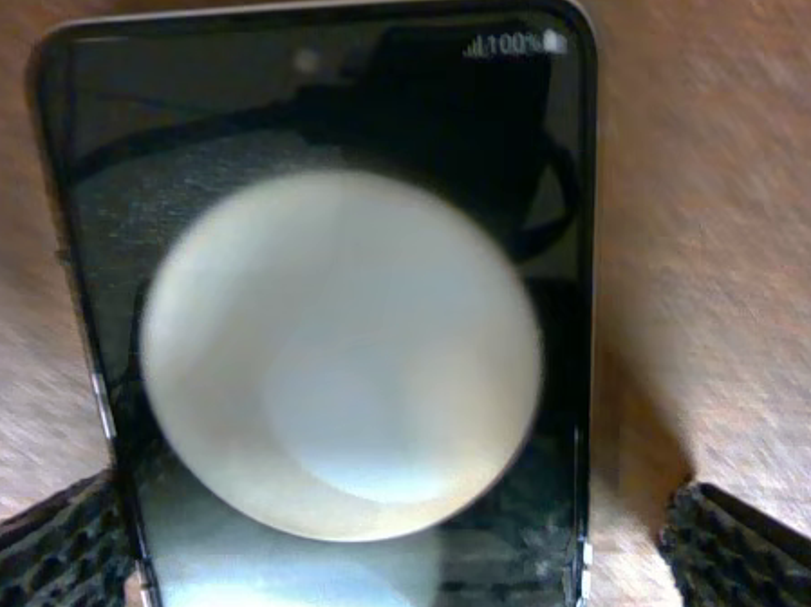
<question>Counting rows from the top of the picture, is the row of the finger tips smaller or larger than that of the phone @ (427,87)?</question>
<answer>The row number is larger for the finger tips.</answer>
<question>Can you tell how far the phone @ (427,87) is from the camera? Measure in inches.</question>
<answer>It's 3in away.</answer>
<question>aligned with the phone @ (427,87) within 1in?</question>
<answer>no</answer>
